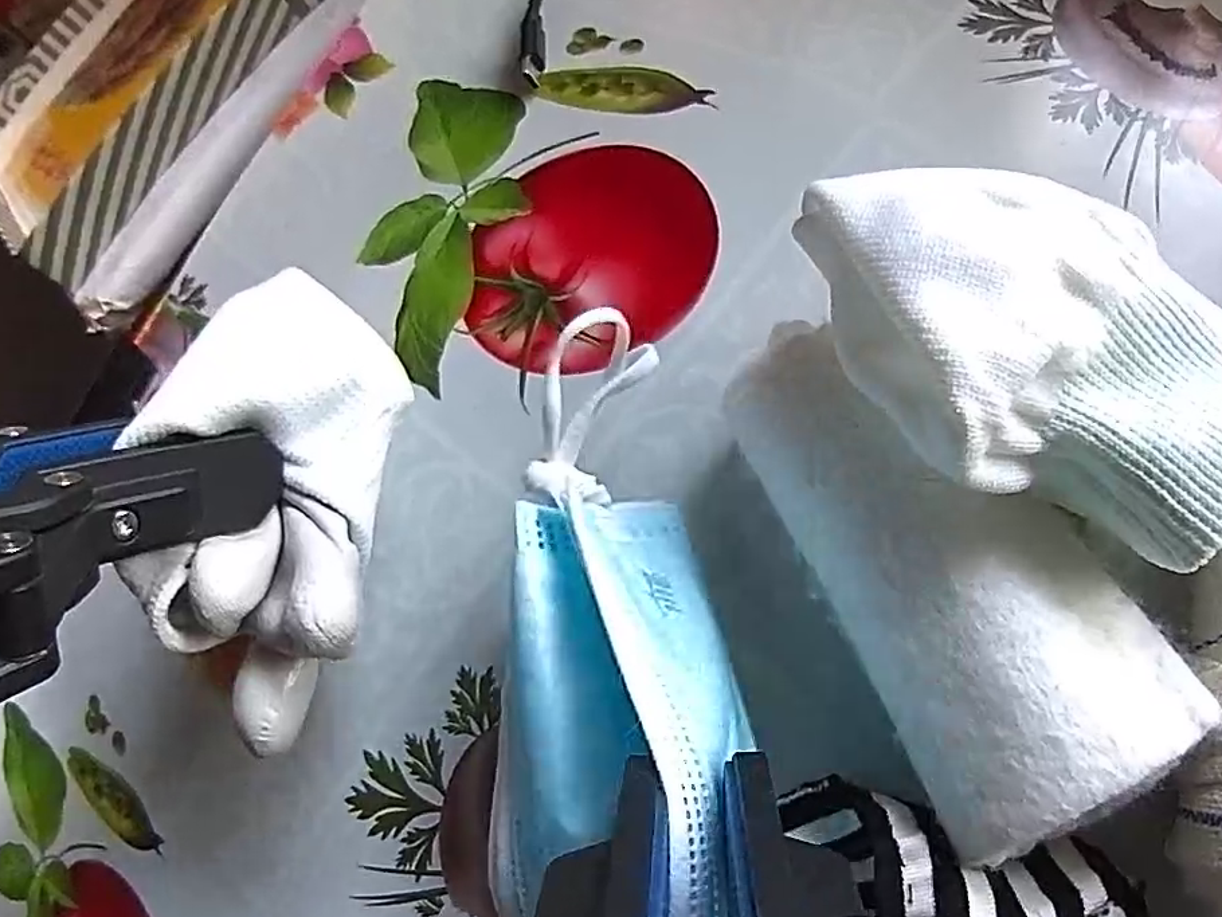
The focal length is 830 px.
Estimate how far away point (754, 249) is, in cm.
18.0
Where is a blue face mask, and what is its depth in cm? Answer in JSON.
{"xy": [615, 657], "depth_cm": 12.2}
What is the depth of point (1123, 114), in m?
0.164
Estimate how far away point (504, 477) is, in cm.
18.3
